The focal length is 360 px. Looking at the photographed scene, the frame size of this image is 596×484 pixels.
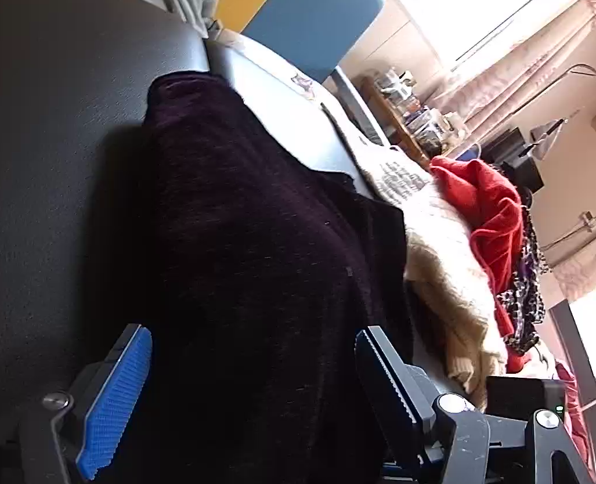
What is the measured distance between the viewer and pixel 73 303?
0.137 metres

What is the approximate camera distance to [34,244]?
0.439 feet

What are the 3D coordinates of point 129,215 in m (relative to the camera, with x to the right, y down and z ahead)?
(-0.096, -0.015, 0.188)

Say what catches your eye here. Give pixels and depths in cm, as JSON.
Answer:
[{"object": "red garment", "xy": [486, 199], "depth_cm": 49.9}, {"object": "dark purple velvet garment", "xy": [253, 234], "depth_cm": 15.2}, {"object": "cream knit", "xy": [445, 268], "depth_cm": 41.2}]

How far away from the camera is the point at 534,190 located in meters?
2.308

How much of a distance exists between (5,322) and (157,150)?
0.112 meters

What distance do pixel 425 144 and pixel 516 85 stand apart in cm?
76.6

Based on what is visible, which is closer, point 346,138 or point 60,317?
point 60,317

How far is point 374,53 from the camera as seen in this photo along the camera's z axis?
143.9cm

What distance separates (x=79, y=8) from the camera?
0.251m

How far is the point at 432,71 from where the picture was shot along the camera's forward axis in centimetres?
160.7

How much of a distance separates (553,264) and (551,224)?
1.213 feet

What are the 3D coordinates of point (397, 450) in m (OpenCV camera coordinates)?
(0.029, 0.056, 0.083)

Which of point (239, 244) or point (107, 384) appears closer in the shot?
point (107, 384)

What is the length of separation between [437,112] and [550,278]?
2003 millimetres

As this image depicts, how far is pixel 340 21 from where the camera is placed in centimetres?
101.3

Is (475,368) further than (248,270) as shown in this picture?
Yes

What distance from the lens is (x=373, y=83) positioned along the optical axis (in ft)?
5.001
